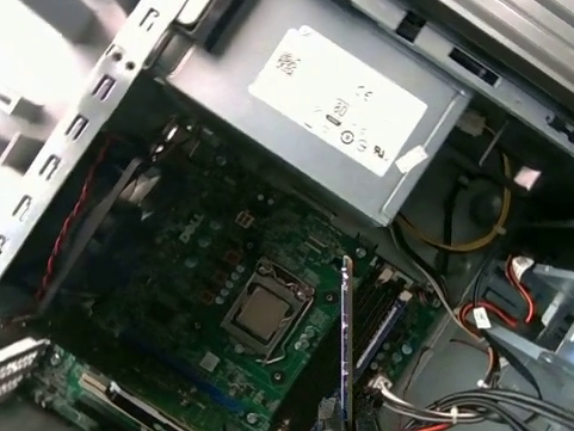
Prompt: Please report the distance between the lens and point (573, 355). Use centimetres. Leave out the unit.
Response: 22.4

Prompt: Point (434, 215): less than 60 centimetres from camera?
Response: Yep.

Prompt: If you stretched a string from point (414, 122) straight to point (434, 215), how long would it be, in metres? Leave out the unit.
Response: 0.166

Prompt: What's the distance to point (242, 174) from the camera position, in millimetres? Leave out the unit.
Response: 379

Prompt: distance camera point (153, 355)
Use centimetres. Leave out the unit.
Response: 36.6

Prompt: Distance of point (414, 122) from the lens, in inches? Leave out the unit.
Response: 9.2

